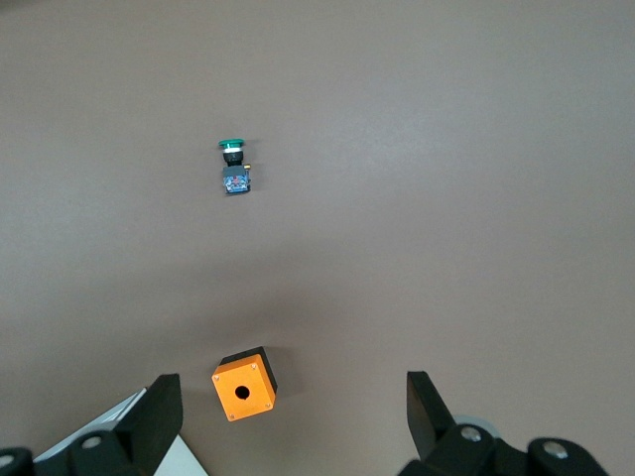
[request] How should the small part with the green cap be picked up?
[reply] Gently, by its sides
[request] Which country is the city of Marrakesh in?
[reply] Marrakesh is in Morocco.
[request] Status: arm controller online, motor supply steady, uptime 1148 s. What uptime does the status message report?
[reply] 1148 s
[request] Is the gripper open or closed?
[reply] Open
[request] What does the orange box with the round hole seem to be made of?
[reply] It seems to be made of plastic.
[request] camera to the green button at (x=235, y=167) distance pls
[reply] About 22 inches
